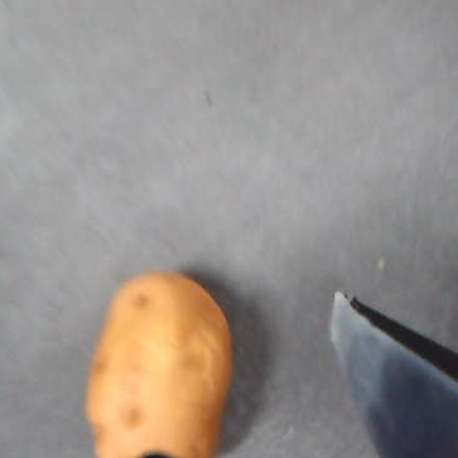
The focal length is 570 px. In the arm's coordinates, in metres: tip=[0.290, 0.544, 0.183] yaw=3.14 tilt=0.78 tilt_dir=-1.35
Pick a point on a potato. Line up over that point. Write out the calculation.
Potato: pixel (160, 374)
Going straight down, the gripper lands at: (200, 357)
Gap right in the image: about -0.015 m
Gap up in the image: about -0.006 m
Image right, in the arm's axes = (cos(yaw), sin(yaw)) = (cos(3.14), sin(3.14)) = (-1.000, 0.002)
Image up, in the arm's axes = (-sin(yaw), cos(yaw)) = (-0.002, -1.000)
Move = gap right * image right + gap up * image up = -0.015 * (-1.000, 0.002) + (-0.006) * (-0.002, -1.000) = (0.015, 0.006) m
New position = tip + move = (0.290, 0.544) + (0.015, 0.006) = (0.305, 0.550) m
Length of the move = sqrt(0.015^2 + 0.006^2) = 0.016 m
Lined up before moving (within 0.02 m)? 0.016 < 0.02, so yes
